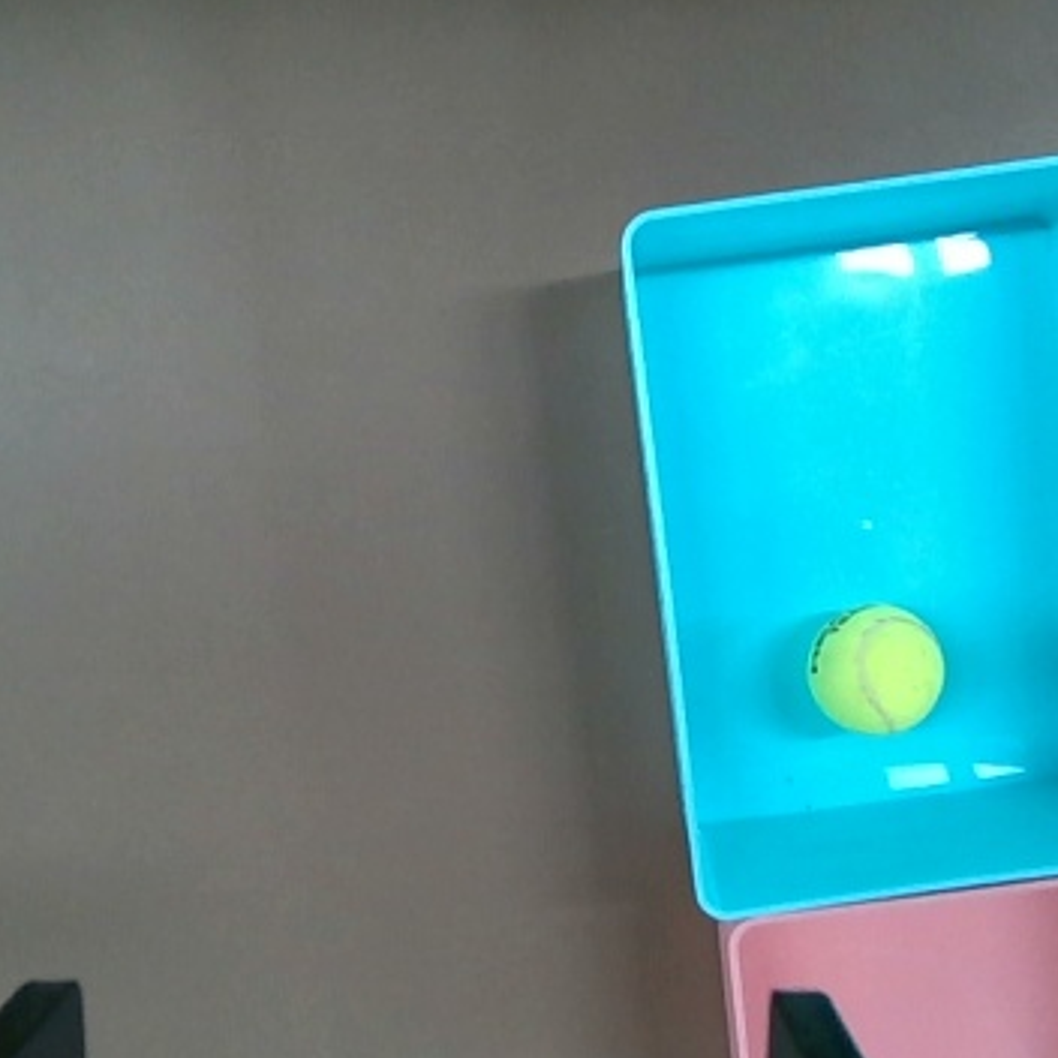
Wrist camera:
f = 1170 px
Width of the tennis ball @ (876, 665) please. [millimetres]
~63 mm.
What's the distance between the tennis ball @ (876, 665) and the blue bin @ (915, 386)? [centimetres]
~15.3 cm.
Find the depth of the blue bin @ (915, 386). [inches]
~23.8 in.
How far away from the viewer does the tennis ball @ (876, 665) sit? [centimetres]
~56.4 cm.
